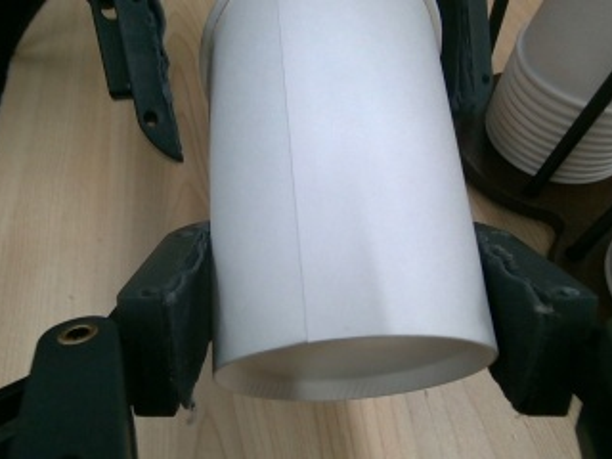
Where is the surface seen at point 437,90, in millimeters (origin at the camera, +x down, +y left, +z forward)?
(-29, -27, 86)

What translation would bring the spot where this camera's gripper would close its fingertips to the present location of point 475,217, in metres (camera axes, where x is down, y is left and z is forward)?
(-0.013, -0.082, 0.109)

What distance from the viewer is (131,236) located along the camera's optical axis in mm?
226

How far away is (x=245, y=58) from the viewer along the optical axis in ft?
0.280

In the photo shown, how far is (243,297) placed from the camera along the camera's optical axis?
72 millimetres

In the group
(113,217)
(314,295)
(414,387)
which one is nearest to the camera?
(314,295)

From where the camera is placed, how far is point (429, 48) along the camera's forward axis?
0.089 m

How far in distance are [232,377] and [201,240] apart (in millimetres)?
28

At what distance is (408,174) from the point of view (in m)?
0.074

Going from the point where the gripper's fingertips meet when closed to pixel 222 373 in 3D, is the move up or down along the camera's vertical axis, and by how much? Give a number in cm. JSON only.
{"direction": "down", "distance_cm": 2.1}

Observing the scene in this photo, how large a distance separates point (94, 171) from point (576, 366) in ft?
0.844

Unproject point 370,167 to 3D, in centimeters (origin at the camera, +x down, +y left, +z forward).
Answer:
(-1.1, -1.1, 7.2)

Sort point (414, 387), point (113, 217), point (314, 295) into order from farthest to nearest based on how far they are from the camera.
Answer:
point (113, 217)
point (414, 387)
point (314, 295)

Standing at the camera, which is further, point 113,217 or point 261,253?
point 113,217

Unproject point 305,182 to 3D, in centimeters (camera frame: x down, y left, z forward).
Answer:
(-0.8, 0.0, 7.2)

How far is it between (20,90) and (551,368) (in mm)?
350

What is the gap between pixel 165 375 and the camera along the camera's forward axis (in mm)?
67

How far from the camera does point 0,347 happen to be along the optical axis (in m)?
0.197

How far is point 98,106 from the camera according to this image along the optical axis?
27.8cm

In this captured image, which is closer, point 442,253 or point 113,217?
point 442,253

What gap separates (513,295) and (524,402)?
18 mm

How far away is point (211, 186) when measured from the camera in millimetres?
89

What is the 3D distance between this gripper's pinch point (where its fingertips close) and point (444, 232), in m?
0.043

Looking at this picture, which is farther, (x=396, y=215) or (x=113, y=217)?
(x=113, y=217)

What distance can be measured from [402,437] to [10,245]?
223 millimetres

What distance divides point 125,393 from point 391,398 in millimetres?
147

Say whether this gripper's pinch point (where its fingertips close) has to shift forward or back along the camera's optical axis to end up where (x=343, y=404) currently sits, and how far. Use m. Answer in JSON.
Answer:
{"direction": "forward", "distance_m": 0.065}
